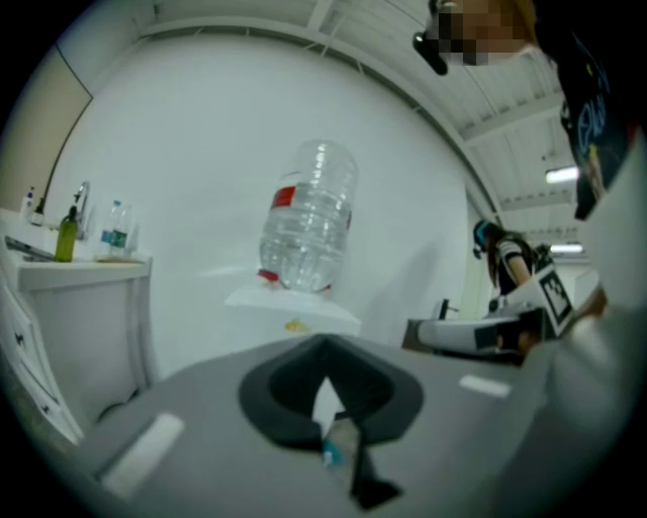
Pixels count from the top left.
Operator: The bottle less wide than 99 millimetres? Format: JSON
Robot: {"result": false}
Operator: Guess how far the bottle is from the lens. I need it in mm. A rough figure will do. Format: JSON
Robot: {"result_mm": 342}
